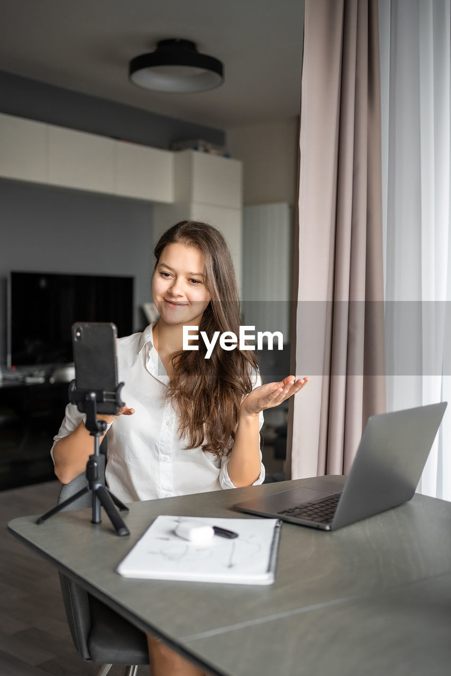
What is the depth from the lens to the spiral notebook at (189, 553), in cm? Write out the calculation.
Opposite edges: (118, 565), (275, 571)
Physical size across the view ≈ 21.5 cm
Apparent size = √((275 − 118)² + (571 − 565)²) = 157 px
Focal length ≈ 650 px
Distance from the camera = focal length × physical size / apparent size = 650 × 21.5 / 157 = 89.0 cm
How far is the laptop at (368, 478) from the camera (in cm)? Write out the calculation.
Opposite edges: (266, 517), (446, 402)
Physical size across the view ≈ 36.0 cm
Apparent size = √((446 − 266)² + (517 − 402)²) = 214 px
Distance from the camera = focal length × physical size / apparent size = 650 × 36.0 / 214 = 109.3 cm
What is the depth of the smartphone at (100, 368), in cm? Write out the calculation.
Opposite edges: (97, 322), (99, 414)
Physical size across the view ≈ 14.8 cm
Apparent size = √((99 − 97)² + (414 − 322)²) = 92 px
Distance from the camera = focal length × physical size / apparent size = 650 × 14.8 / 92 = 104.6 cm
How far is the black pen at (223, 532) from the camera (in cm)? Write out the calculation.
Opposite edges: (212, 529), (237, 537)
Physical size across the view ≈ 3.9 cm
Apparent size = √((237 − 212)² + (537 − 529)²) = 26 px
Distance from the camera = focal length × physical size / apparent size = 650 × 3.9 / 26 = 97.5 cm
